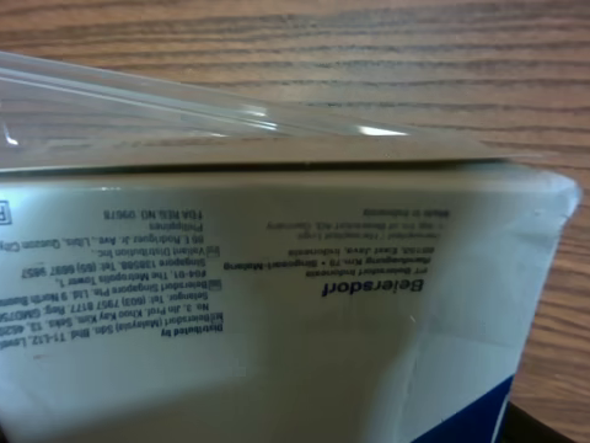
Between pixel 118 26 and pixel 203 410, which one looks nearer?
pixel 203 410

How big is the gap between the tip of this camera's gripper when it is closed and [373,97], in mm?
149

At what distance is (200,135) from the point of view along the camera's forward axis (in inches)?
7.99

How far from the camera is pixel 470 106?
0.650ft

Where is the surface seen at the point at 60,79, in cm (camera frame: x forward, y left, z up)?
(20.1, 12.5, 7.6)

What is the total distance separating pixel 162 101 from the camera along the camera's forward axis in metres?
0.201

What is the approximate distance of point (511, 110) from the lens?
19.8 centimetres

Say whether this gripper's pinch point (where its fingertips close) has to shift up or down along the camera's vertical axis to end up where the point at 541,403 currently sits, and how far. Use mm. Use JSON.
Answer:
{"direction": "down", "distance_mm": 60}

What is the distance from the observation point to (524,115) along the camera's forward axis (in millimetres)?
198

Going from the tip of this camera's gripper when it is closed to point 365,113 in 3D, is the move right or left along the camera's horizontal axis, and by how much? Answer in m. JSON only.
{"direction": "right", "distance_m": 0.044}

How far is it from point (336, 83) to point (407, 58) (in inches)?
1.38

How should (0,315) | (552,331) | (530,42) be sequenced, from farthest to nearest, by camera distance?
(552,331)
(530,42)
(0,315)

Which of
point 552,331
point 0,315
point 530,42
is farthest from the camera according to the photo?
point 552,331

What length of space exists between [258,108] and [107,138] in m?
0.083

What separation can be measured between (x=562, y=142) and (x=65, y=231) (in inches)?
8.65

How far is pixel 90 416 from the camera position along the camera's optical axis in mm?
58

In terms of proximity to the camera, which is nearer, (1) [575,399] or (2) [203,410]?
(2) [203,410]

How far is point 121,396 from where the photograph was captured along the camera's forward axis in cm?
5.8

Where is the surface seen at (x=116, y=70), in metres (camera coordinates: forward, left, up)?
(0.200, 0.094, 0.079)

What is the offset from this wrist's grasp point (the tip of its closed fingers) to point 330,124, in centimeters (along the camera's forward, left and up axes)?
(10.7, -2.7, 8.3)

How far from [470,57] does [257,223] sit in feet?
0.603

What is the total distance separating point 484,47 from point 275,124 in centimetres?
10.4

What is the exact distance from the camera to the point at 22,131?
20.6 centimetres

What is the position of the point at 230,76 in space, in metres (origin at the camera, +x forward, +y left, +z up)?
(0.199, 0.033, 0.073)

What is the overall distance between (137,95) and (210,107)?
0.040 meters

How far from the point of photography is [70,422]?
0.058m

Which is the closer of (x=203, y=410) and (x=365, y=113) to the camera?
(x=203, y=410)
